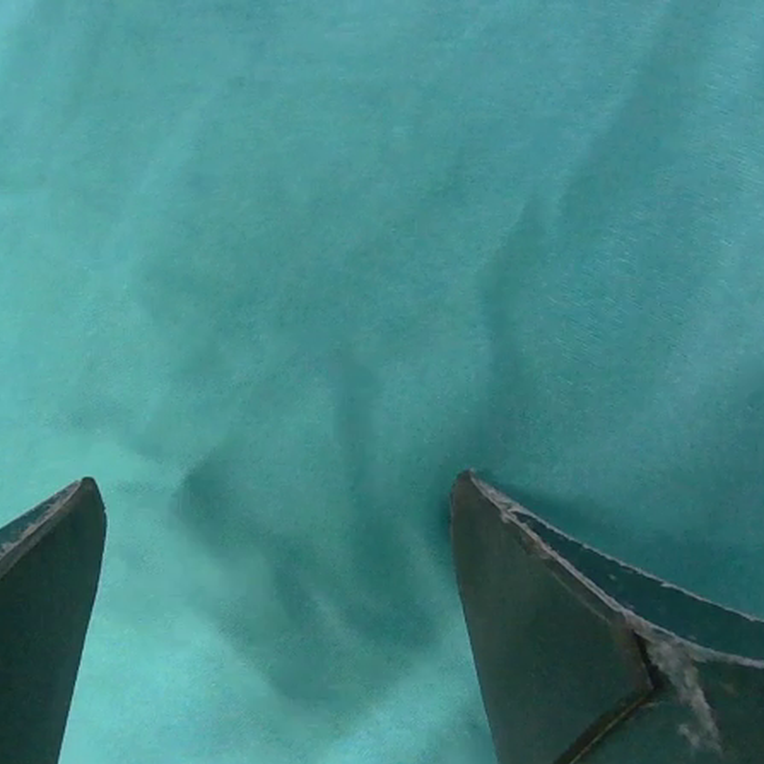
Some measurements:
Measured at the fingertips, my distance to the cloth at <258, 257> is 5.4 centimeters.
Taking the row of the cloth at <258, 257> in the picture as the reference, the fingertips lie below it.
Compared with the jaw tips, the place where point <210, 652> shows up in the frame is lower.
